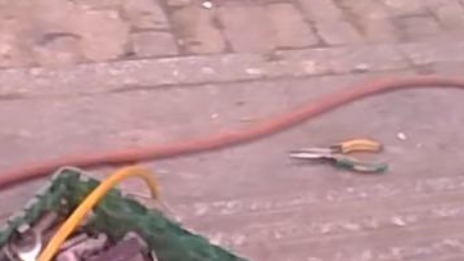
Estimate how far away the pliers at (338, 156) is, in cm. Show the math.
Edge pixels: (289, 153), (387, 164)
Physical size parallel to the image plane ≈ 16.5 cm
Size in pixels = √((387 − 289)² + (164 − 153)²) = 99 px
Focal length ≈ 710 px
Distance = focal length × physical size / size in pixels = 710 × 16.5 / 99 = 118.3 cm
